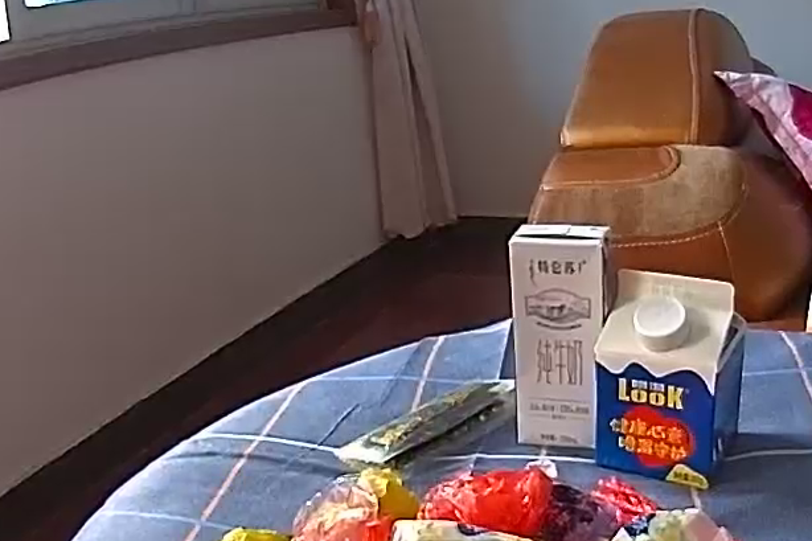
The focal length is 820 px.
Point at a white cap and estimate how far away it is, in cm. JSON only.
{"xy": [661, 319], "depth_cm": 41.9}
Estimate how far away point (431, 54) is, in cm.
267.0
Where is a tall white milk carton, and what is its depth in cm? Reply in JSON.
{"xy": [558, 265], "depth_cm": 45.0}
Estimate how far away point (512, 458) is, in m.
0.485
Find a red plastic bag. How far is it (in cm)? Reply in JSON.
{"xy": [507, 504], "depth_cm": 33.8}
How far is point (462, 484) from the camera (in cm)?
34.5
